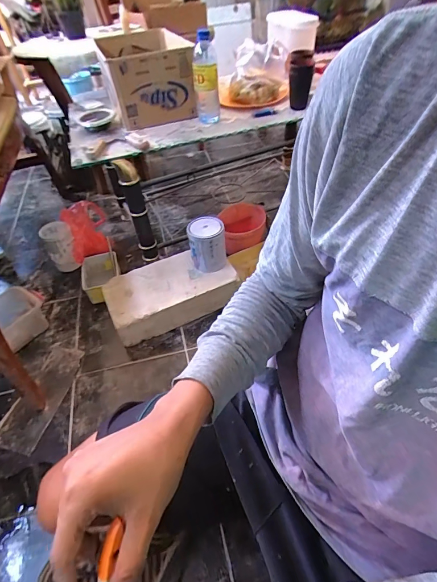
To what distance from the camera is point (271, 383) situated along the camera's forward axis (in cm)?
45.9

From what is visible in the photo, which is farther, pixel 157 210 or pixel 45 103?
pixel 45 103

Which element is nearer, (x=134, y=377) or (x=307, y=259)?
(x=307, y=259)

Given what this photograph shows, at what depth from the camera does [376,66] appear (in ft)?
0.653

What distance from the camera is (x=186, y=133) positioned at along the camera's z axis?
90.7 centimetres

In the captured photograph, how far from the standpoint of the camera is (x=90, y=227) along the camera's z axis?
122.1 cm

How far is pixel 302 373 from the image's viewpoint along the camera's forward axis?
15.94 inches

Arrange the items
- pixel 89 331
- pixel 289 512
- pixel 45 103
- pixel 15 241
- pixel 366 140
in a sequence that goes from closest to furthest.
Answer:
pixel 366 140, pixel 289 512, pixel 89 331, pixel 15 241, pixel 45 103

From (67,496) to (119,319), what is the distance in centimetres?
69.2

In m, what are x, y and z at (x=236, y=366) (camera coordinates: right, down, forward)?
(0.018, 0.077, 0.347)

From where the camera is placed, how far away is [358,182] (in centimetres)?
23.4

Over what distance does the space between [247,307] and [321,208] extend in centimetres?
16.1

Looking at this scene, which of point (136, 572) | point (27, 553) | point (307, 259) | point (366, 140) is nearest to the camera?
point (366, 140)

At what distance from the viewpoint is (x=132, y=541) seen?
0.251 m

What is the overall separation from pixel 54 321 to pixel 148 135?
24.52 inches

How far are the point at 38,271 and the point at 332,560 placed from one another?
3.904 ft

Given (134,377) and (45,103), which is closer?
(134,377)

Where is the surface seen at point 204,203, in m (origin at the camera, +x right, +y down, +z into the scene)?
(-0.058, -0.360, 1.401)

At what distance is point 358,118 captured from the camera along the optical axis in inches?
8.33

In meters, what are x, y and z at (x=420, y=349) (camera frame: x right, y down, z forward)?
(0.137, 0.040, 0.230)

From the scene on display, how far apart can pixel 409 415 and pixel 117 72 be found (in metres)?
0.948

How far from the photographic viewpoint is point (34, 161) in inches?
52.16

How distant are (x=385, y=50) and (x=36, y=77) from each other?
2474 mm
